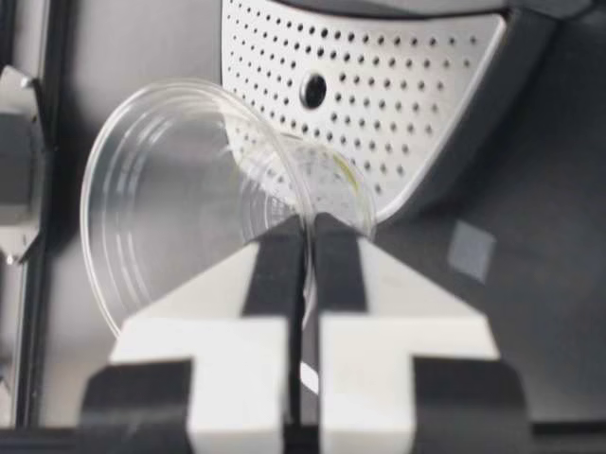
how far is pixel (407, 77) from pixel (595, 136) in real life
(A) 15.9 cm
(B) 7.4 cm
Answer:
B
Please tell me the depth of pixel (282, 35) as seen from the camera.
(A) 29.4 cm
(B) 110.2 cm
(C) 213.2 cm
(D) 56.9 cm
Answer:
A
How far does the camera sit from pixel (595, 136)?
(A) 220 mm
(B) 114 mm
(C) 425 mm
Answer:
A
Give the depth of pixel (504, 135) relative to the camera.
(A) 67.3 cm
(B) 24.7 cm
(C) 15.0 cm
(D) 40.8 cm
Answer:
B
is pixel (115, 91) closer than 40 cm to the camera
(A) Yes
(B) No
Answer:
B
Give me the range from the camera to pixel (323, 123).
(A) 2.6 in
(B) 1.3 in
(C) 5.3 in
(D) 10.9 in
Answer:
D
